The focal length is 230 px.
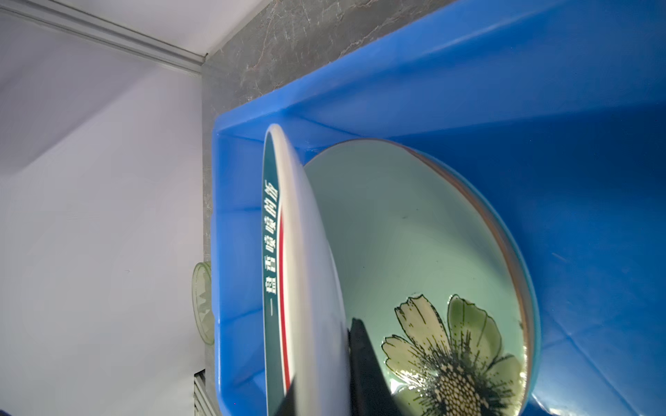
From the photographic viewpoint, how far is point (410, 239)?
145 millimetres

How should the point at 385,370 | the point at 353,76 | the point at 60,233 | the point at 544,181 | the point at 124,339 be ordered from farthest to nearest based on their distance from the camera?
the point at 124,339 → the point at 60,233 → the point at 385,370 → the point at 544,181 → the point at 353,76

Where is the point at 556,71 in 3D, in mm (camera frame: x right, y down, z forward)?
(74, -41, 79)

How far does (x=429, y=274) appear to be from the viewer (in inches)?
5.38

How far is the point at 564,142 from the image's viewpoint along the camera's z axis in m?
0.119

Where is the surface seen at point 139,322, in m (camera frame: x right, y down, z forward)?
(-0.438, 0.253, 0.518)

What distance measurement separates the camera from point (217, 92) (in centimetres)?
44.8

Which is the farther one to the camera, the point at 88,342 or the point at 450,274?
the point at 88,342

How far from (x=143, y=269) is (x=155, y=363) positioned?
0.713 ft

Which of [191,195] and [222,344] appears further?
[191,195]

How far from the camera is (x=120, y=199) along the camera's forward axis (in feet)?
1.575

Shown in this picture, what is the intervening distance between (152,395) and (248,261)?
1.986 feet

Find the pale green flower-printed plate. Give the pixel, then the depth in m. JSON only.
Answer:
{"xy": [415, 234], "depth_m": 0.142}

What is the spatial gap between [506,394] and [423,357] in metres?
0.045

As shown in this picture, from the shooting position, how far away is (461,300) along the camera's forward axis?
0.122 metres

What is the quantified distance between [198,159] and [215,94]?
18.1 centimetres

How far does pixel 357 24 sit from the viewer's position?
0.700ft

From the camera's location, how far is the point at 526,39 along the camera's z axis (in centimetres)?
6.4
